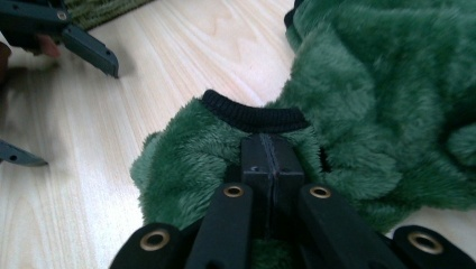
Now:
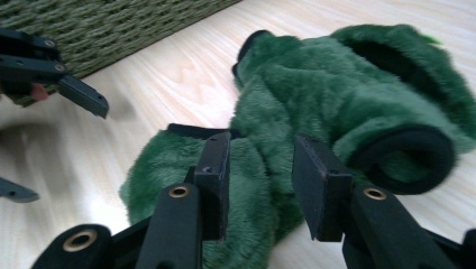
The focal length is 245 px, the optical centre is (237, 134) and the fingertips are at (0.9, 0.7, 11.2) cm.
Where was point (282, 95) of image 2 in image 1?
[365, 51]
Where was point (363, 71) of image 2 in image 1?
out of view
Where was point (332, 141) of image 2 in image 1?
[452, 128]
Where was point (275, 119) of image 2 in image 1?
[352, 86]
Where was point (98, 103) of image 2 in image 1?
[106, 60]
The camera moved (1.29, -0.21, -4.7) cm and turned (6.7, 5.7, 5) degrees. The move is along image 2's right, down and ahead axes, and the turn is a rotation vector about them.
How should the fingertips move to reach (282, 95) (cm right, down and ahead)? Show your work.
In image 1: (365, 51)
Lens distortion: small
With the camera's turn undone = (365, 51) rotated by (-6.7, -5.7, -5) degrees = (326, 76)
Shift in x = 326 − 282 = 44 px
Pixels from centre = 326 − 237 = 89 px
Depth = (focal length × move right − pixels from centre × move ahead) ÷ shift = (245 × 1.29 − 89 × (-4.7)) ÷ 44 = (316.05 − (-418.3)) ÷ 44 = 734.35 ÷ 44 = 16.7 cm
Right of the camera = (x − centre x) × depth ÷ focal length = (282 − 237) × 16.7 ÷ 245 = 3.1 cm
Down from the camera = (y − centre y) × depth ÷ focal length = (95 − 134) × 16.7 ÷ 245 = -2.7 cm
Offset = (right, down, depth) − fingertips = (3.1, -2.7, 16.7) − (0.9, 0.7, 11.2) = (2.2, -3.4, 5.5) cm
Between the fingers? no
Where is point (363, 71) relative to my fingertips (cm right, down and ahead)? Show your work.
In image 1: out of view, so can't triangulate
Estimated depth ≈ 15.5 cm
Right of the camera = (x − centre x) × depth ÷ focal length = (363 − 237) × 15.5 ÷ 245 = 8.0 cm
Down from the camera = (y − centre y) × depth ÷ focal length = (71 − 134) × 15.5 ÷ 245 = -4.0 cm
Offset = (right, down, depth) − fingertips = (8.0, -4.0, 15.5) − (0.9, 0.7, 11.2) = (7.1, -4.7, 4.3) cm
Between the fingers? no
